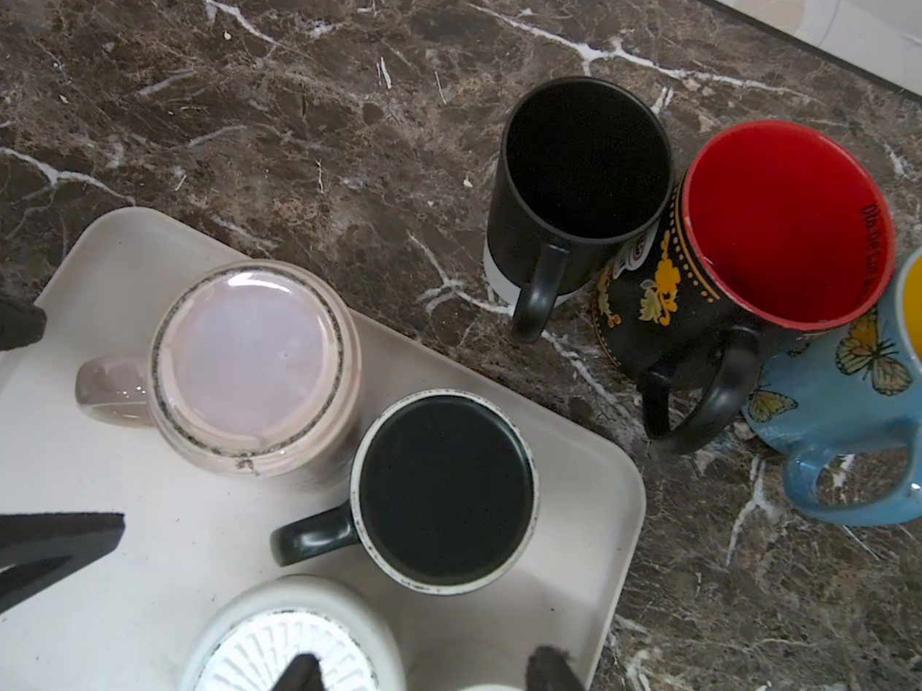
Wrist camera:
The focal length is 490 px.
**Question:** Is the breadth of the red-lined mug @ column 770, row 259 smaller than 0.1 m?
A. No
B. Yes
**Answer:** B

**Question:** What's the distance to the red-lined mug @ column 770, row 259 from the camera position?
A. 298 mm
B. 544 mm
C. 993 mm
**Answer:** A

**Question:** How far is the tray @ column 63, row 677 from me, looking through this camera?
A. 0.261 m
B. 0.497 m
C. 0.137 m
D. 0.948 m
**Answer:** A

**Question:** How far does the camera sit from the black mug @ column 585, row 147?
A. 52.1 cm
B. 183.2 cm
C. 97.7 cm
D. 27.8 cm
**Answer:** D

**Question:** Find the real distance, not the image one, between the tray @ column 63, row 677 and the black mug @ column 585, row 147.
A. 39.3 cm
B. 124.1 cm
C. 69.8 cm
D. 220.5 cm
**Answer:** A

